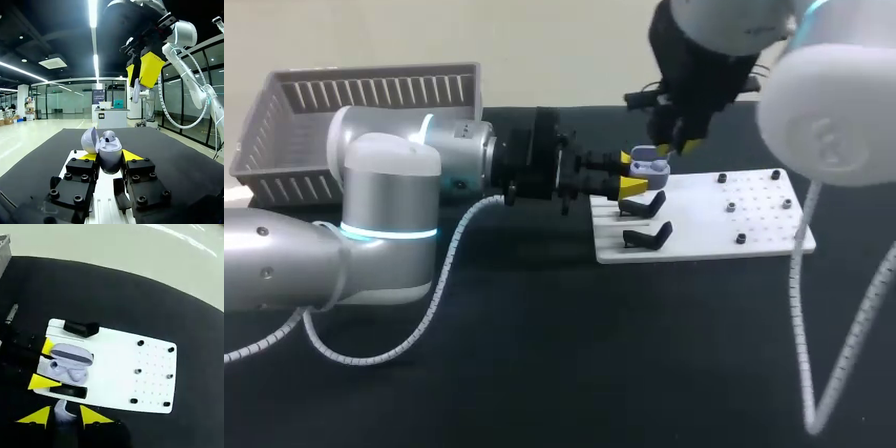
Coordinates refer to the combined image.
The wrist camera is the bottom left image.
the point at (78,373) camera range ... 167 mm.
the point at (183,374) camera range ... 357 mm.
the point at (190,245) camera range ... 1991 mm.
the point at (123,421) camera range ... 289 mm.
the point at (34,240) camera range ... 1395 mm.
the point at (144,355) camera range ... 340 mm.
